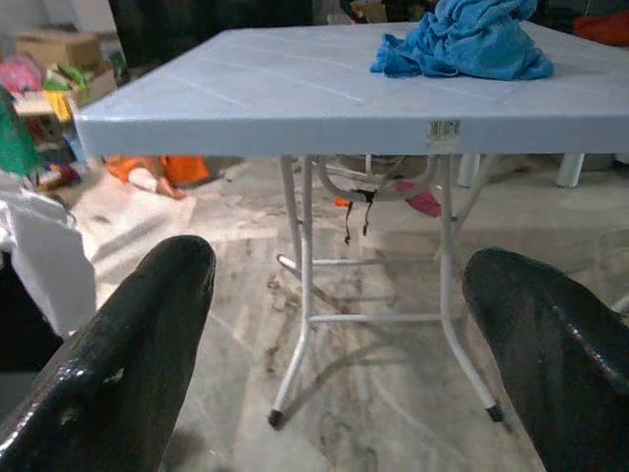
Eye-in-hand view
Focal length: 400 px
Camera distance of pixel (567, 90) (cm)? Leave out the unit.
47.2
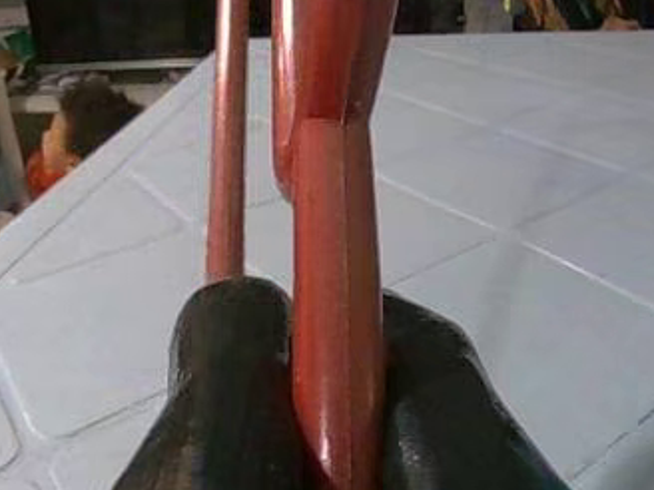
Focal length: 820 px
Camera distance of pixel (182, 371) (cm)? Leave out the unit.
7.4
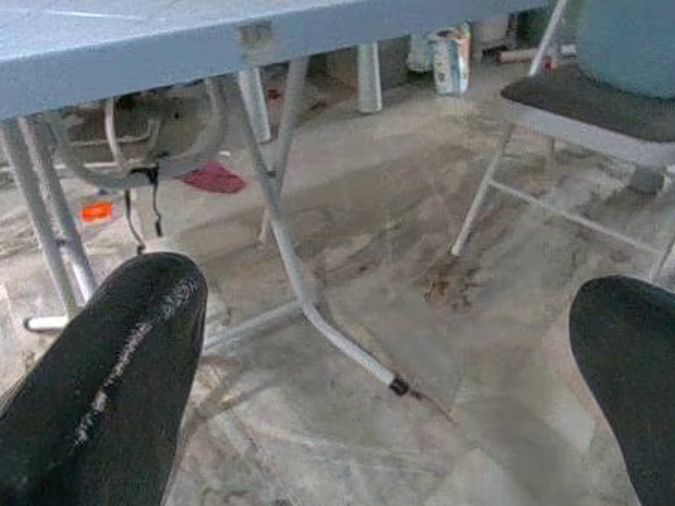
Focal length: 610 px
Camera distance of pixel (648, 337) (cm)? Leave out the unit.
8.2
